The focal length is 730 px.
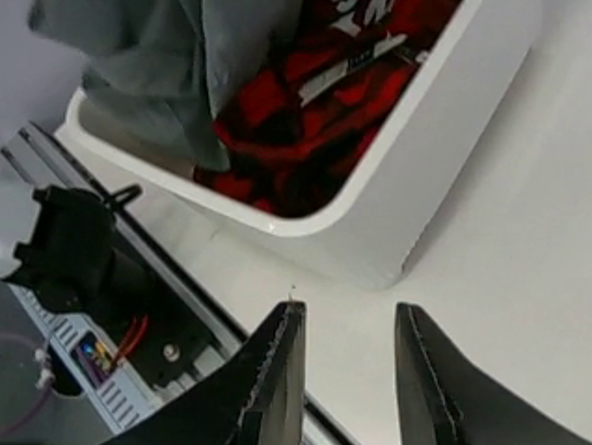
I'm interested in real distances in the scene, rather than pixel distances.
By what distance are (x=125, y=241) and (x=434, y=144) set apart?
1.129 ft

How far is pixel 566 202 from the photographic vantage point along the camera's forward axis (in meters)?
0.56

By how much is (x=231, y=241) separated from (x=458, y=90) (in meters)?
0.27

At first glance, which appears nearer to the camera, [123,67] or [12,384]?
[123,67]

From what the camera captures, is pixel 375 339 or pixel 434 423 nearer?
pixel 434 423

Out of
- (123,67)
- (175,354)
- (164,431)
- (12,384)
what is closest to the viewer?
(164,431)

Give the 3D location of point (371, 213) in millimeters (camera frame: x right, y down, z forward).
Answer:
(49, -6, 469)

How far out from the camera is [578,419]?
0.48 metres

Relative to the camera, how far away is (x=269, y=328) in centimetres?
13.0

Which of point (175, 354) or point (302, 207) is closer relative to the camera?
point (302, 207)

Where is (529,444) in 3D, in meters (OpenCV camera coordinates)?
(0.025, 0.024, 0.076)

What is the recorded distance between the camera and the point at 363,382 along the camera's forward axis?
56.0cm

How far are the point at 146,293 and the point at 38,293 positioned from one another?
0.325 feet

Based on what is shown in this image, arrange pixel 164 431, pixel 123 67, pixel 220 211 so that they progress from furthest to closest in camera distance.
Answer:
pixel 123 67 > pixel 220 211 > pixel 164 431

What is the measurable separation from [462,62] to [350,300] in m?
0.22

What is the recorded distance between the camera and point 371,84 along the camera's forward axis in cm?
52.0

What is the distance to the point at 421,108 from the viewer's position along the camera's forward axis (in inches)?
18.10

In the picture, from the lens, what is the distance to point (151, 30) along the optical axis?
503 mm

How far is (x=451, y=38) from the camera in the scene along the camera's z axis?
463mm

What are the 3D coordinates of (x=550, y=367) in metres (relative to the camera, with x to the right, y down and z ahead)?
(0.181, 0.103, 0.504)

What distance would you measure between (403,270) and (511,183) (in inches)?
4.47

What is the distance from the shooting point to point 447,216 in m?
0.59

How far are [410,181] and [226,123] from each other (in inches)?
5.90
